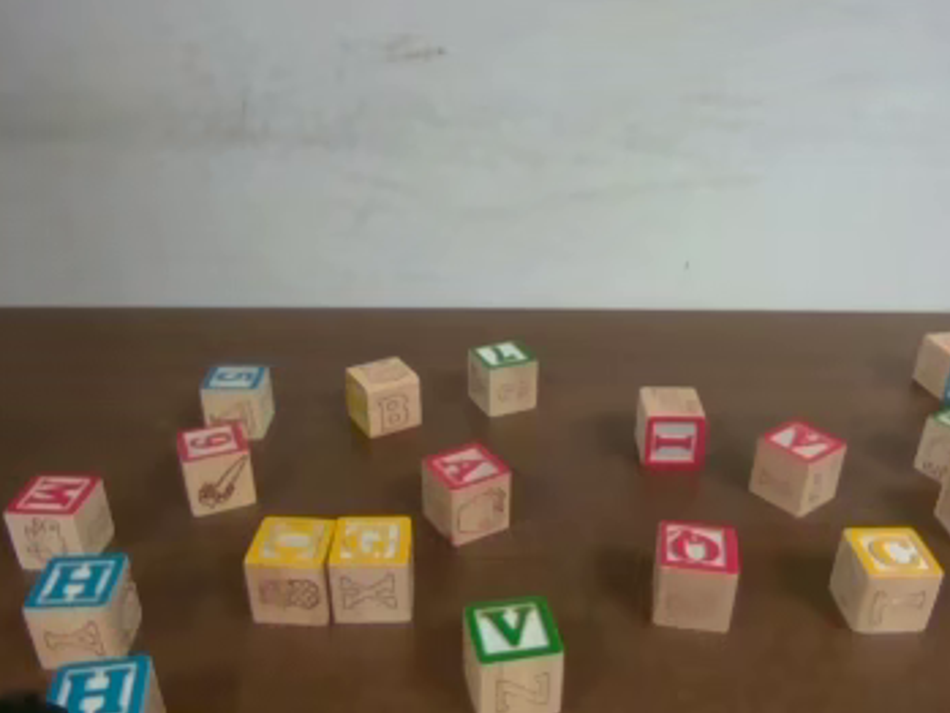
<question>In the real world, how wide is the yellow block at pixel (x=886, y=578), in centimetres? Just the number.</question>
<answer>4.1</answer>
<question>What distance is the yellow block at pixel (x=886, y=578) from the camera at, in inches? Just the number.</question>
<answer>13.3</answer>
